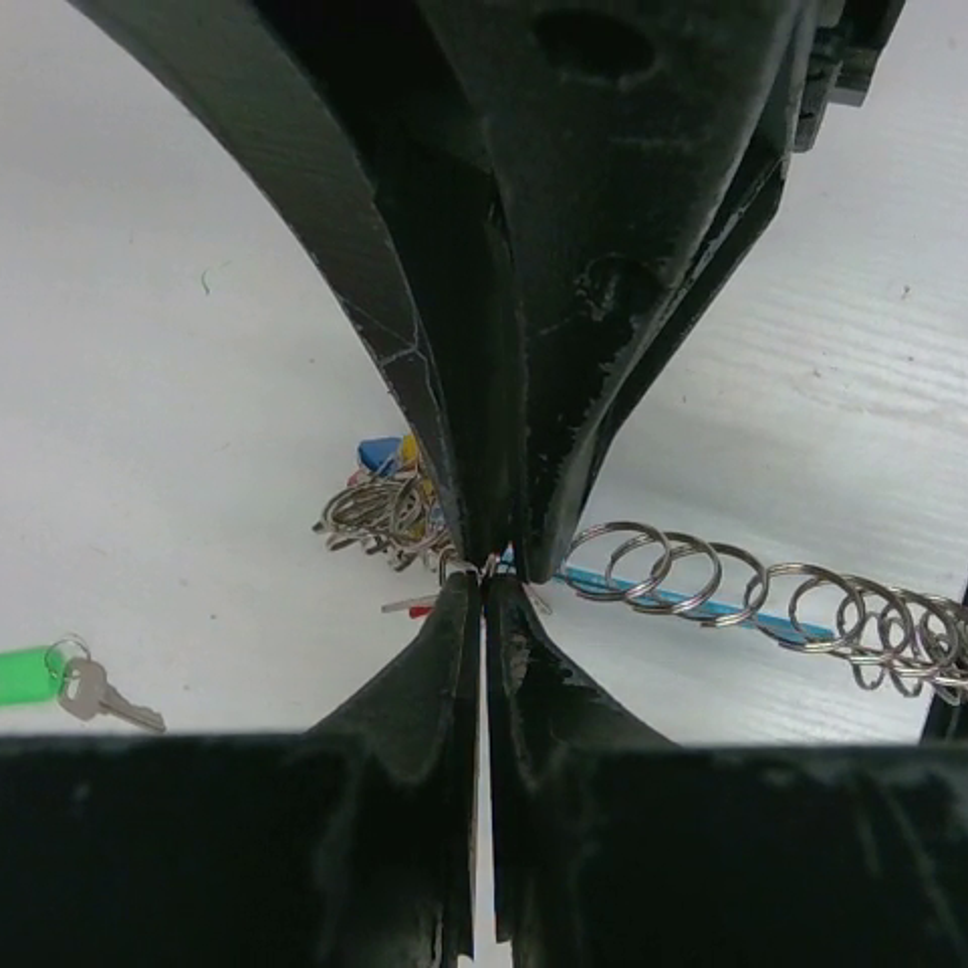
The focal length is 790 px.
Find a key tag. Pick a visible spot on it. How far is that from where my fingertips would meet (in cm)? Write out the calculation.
Where the fingertips would meet: at (483, 584), depth ≈ 14.9 cm
Key tag: at (15, 676), depth ≈ 33.5 cm
Forward = object depth - fingertip depth = 33.5 - 14.9 = 18.6 cm
Right of the fingertips ≈ -20.5 cm
Down from the fingertips ≈ 6.4 cm
Straight-line distance = sqrt(forward^2 + right^2 + down^2) = sqrt(18.6^2 + (-20.5)^2 + 6.4^2) = 28.4 cm
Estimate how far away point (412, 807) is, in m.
0.044
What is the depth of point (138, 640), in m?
0.329
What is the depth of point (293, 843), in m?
0.031
